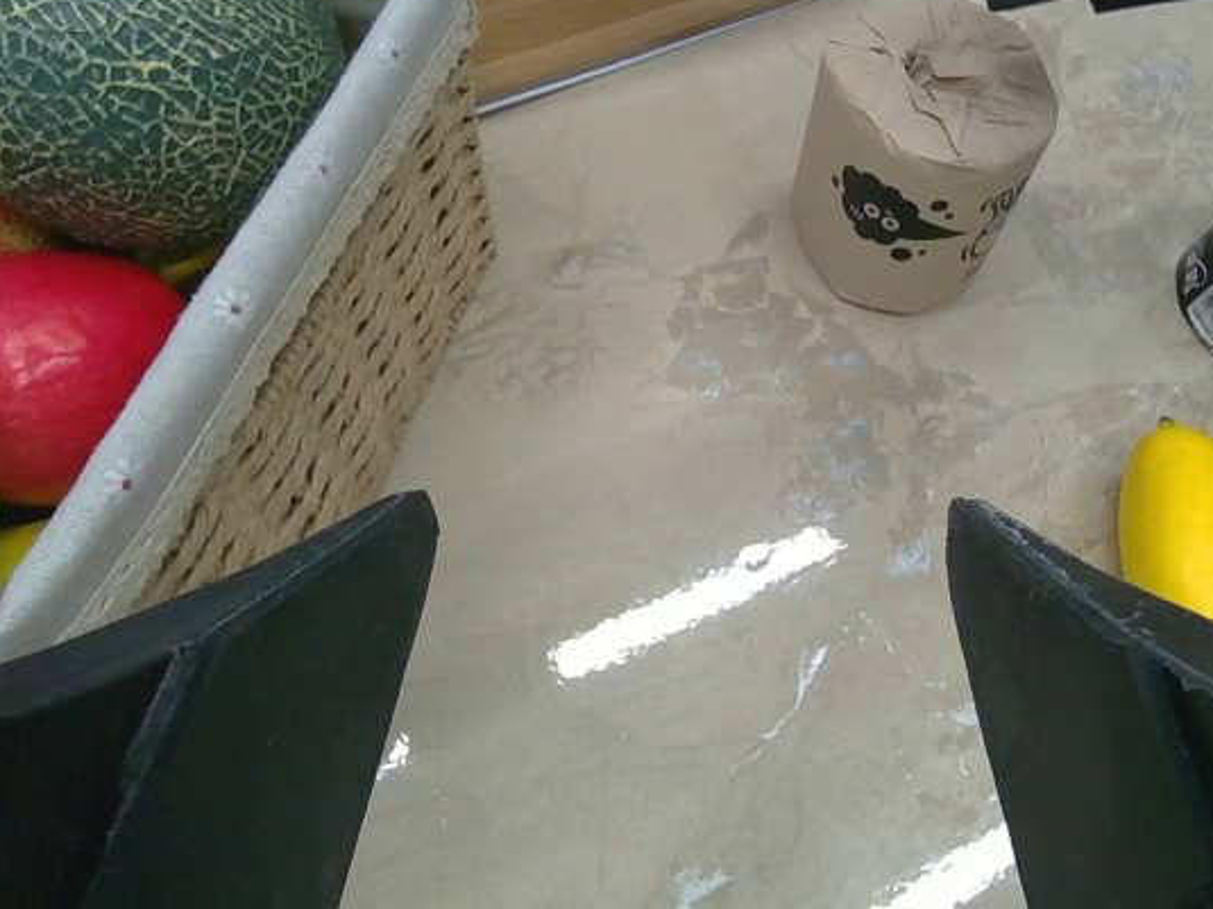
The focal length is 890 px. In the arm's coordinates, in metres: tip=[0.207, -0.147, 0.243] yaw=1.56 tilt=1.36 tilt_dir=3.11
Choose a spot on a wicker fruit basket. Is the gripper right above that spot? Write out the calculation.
Wicker fruit basket: pixel (259, 431)
Spot straight below the gripper: (638, 721)
Error right in the picture ≈ -0.119 m
Error up in the picture ≈ 0.060 m
Picture right, in the arm's axes = (cos(yaw), sin(yaw)) = (cos(1.56), sin(1.56)) = (0.011, 1.000)
Picture up, in the arm's axes = (-sin(yaw), cos(yaw)) = (-1.000, 0.011)
Move = error right × picture right + error up × picture up = -0.119 × (0.011, 1.000) + 0.060 × (-1.000, 0.011) = (-0.061, -0.118) m
New position = tip + move = (0.207, -0.147) + (-0.061, -0.118) = (0.146, -0.265) m
Distance to move = √((-0.061)² + (-0.118)²) = 0.133 m
Lined up (within 0.02 m)? 0.133 ≥ 0.02, so no
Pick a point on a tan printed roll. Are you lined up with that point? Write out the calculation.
Tan printed roll: pixel (935, 105)
Spot straight below the gripper: (638, 721)
Error right in the picture ≈ 0.110 m
Error up in the picture ≈ 0.229 m
Picture right, in the arm's axes = (cos(yaw), sin(yaw)) = (cos(1.56), sin(1.56)) = (0.011, 1.000)
Picture up, in the arm's axes = (-sin(yaw), cos(yaw)) = (-1.000, 0.011)
Move = error right × picture right + error up × picture up = 0.110 × (0.011, 1.000) + 0.229 × (-1.000, 0.011) = (-0.228, 0.113) m
New position = tip + move = (0.207, -0.147) + (-0.228, 0.113) = (-0.021, -0.034) m
Distance to move = √((-0.228)² + 0.113²) = 0.254 m
Lined up (within 0.02 m)? 0.254 ≥ 0.02, so no
